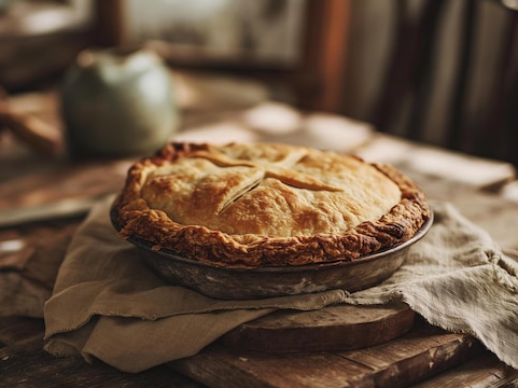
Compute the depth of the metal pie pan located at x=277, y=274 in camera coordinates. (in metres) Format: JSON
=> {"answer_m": 0.809}
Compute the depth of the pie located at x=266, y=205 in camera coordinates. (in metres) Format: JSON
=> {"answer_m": 0.851}
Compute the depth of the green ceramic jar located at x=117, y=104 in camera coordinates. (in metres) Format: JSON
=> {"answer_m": 1.258}
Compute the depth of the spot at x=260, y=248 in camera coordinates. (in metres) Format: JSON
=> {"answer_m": 0.806}
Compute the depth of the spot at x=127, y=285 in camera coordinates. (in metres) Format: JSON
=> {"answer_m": 0.877}
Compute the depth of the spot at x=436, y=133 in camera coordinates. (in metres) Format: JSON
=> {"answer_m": 1.723}
